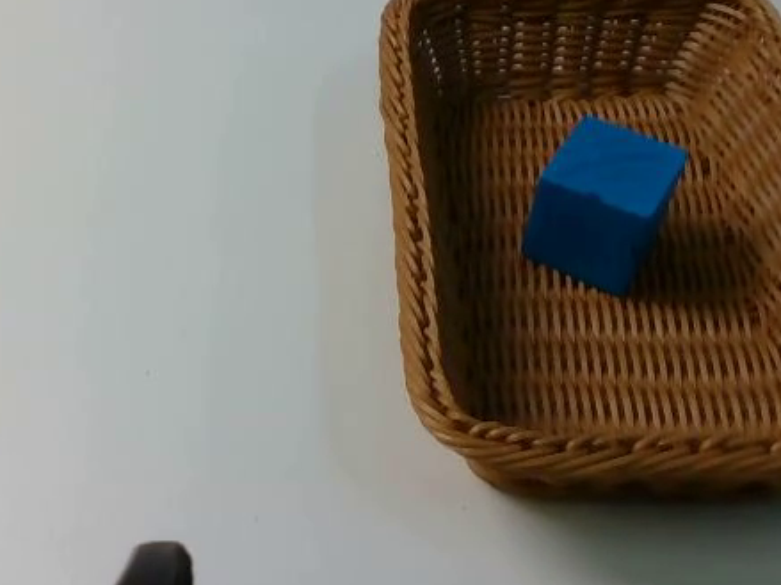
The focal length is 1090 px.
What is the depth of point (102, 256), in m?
0.558
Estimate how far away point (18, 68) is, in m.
0.665
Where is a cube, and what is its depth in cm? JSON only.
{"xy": [603, 205], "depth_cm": 47.5}
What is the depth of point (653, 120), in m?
0.589
